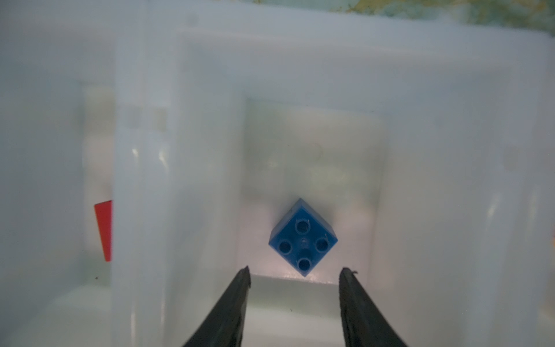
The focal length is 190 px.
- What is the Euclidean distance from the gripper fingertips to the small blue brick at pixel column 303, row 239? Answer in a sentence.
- From the fingertips, the distance to the small blue brick at pixel column 303, row 239 comes to 1.2 in.
